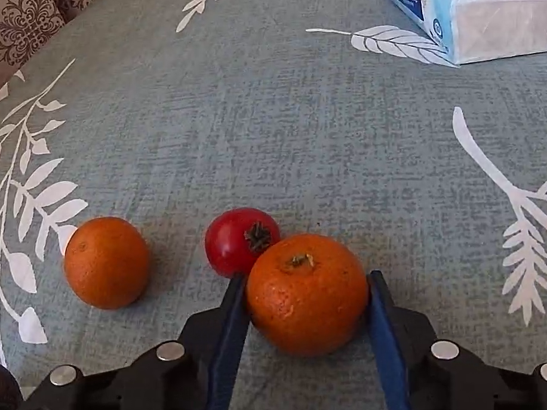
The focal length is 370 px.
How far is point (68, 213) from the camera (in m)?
0.18
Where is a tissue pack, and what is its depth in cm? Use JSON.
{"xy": [482, 18], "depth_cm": 17.1}
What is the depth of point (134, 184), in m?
0.18
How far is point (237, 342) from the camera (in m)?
0.10
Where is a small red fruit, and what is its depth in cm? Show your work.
Pixel: (240, 234)
Edge pixels: (212, 266), (263, 211)
Size in the image = √((263 - 212)² + (266 - 211)²) = 75 px
Actual size ≈ 2.7 cm
Distance = focal length · actual size / size in the image = 370 · 2.7 / 75 = 13.3 cm
